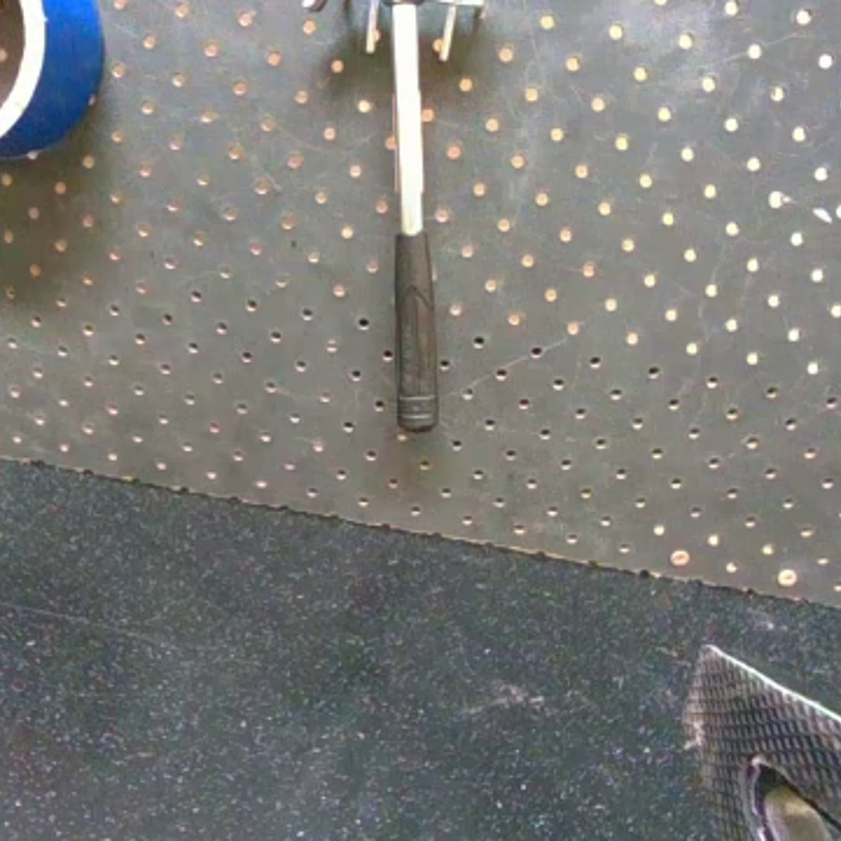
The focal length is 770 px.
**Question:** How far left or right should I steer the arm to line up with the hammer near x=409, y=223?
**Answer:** 24 millimetres to the right.

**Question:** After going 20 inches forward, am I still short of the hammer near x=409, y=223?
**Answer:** No.

